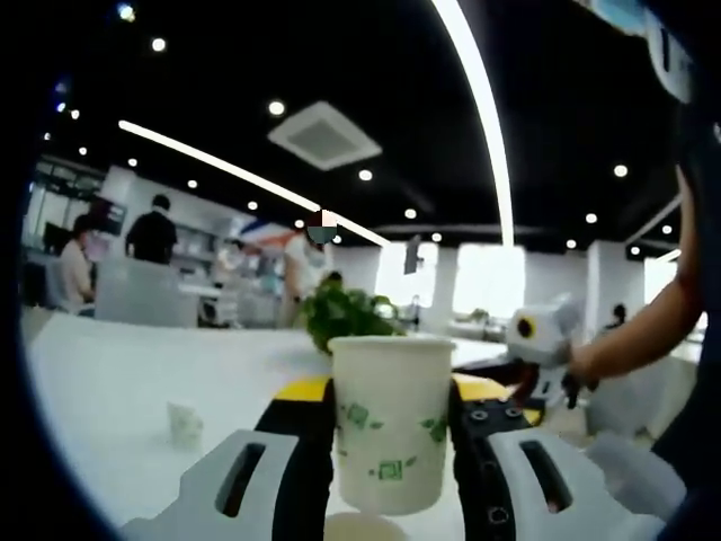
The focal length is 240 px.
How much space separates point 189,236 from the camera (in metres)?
3.624

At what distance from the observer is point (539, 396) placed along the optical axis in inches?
6.79

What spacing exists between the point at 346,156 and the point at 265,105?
1.163 metres

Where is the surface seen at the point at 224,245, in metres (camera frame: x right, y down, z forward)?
(-3.540, -0.712, 4.411)

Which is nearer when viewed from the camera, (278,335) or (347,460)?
(347,460)

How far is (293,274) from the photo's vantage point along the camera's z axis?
1615 millimetres

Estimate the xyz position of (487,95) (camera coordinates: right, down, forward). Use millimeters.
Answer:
(739, -1318, 1249)

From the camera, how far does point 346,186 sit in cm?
410.5

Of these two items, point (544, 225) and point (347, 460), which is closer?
point (347, 460)

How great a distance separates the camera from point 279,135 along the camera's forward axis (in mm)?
2048

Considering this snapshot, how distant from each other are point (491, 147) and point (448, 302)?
4.090 meters

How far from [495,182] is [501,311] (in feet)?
9.805

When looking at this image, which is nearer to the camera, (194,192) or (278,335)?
(278,335)

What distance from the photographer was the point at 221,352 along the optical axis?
0.647 metres

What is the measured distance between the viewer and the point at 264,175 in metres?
3.645

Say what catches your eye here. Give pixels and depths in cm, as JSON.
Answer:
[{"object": "paper cup", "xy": [391, 423], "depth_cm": 9.1}]

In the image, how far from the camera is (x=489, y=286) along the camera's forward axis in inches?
200.57

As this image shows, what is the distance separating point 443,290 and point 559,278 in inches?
110.50
